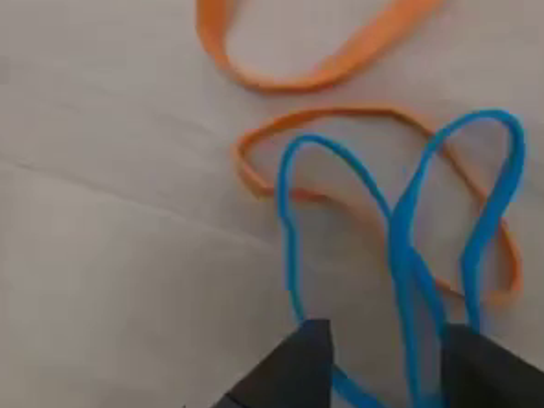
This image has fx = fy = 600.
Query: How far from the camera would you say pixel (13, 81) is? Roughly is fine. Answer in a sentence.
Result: Its depth is about 15 cm.
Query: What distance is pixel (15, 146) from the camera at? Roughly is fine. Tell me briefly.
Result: 15 cm.
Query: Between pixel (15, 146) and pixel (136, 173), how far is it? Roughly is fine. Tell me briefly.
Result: Around 3 cm.
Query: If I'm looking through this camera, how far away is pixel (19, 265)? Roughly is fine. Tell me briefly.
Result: Close to 15 cm.
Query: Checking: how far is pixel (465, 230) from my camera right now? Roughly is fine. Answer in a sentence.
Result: It's 14 cm away.
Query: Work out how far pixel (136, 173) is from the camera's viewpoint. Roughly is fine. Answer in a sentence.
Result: Pixel (136, 173) sits about 15 cm away.
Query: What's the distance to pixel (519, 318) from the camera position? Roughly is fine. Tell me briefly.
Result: 14 cm, roughly.
